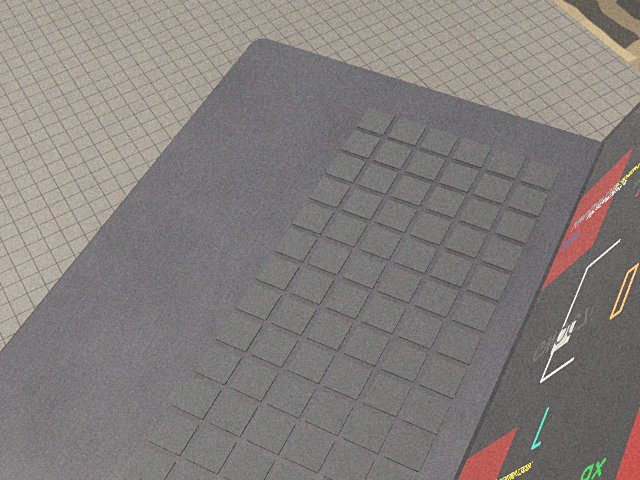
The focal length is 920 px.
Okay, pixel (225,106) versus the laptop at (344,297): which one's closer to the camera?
laptop at (344,297)
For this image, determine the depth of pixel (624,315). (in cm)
30.2
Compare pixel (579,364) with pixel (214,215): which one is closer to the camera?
pixel (579,364)
